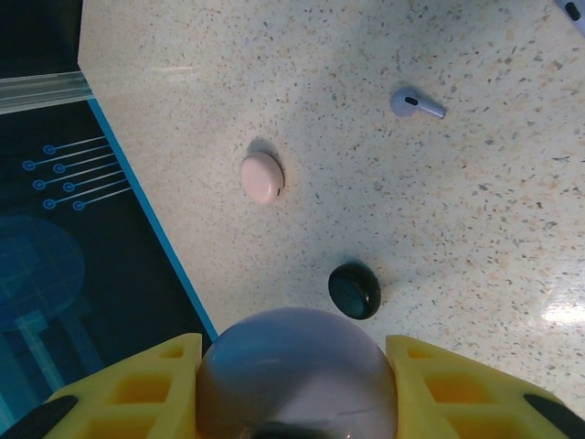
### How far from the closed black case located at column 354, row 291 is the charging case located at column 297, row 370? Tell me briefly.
22.9 centimetres or so.

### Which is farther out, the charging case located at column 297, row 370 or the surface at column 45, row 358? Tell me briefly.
That's the surface at column 45, row 358.

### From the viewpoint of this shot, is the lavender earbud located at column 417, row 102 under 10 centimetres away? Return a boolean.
False

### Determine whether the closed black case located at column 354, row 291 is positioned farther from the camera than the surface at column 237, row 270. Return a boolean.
False

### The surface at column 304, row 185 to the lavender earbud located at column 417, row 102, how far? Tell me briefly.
They're about 13.2 centimetres apart.

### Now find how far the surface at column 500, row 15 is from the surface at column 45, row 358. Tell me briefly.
Best guess: 69.1 centimetres.

